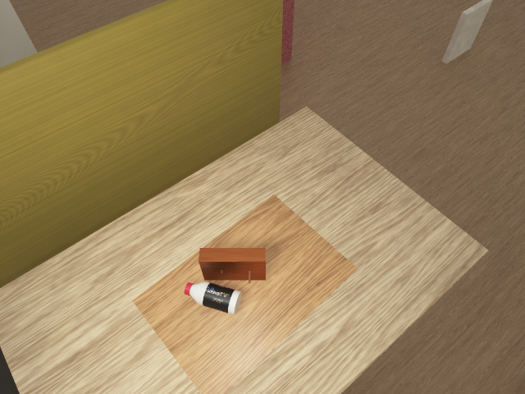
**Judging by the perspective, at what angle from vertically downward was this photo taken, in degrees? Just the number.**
35

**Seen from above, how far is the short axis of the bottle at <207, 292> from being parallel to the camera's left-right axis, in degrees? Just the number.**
72

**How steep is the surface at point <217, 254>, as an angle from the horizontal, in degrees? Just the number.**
0

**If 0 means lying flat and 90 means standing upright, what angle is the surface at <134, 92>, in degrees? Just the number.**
90

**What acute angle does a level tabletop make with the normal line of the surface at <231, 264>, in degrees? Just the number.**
3

